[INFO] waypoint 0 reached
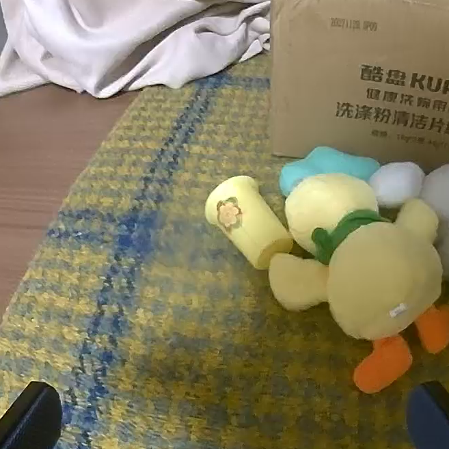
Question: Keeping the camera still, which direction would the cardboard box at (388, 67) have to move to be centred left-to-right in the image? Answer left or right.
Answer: left

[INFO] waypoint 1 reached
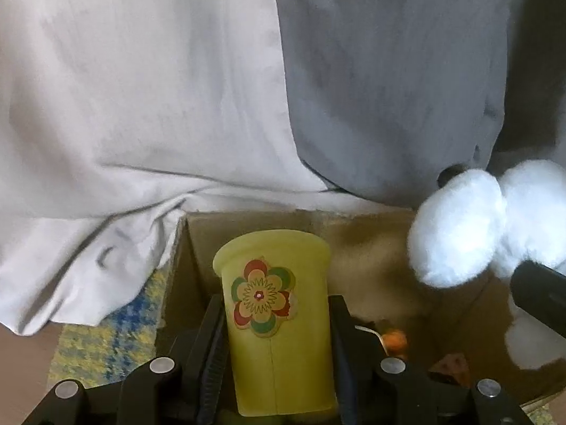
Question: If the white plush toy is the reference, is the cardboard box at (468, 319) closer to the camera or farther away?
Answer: farther

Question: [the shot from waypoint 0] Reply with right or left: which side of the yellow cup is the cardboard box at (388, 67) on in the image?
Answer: right

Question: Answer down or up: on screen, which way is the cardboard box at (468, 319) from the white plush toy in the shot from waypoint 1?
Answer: down

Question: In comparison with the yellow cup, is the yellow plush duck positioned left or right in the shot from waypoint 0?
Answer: right

